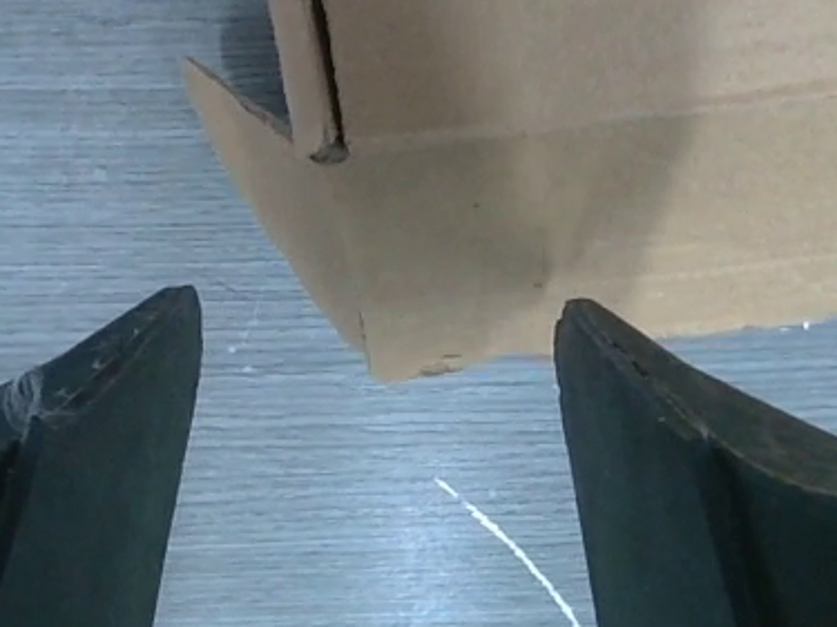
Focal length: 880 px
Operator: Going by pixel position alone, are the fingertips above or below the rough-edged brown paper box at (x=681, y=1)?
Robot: below
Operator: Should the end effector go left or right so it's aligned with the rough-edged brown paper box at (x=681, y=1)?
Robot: right
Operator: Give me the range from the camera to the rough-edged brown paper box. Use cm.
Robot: roughly 12.3 cm
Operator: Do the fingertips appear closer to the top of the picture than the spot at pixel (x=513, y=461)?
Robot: yes
